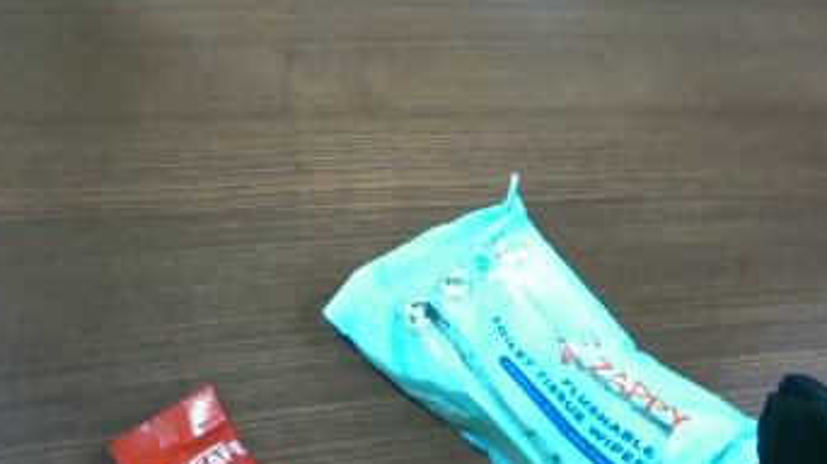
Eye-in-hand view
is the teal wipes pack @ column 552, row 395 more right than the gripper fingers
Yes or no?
Yes
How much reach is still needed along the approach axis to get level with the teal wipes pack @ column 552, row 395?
10.9 centimeters
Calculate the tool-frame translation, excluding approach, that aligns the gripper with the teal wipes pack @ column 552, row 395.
Right by 5.5 centimeters; down by 10.1 centimeters
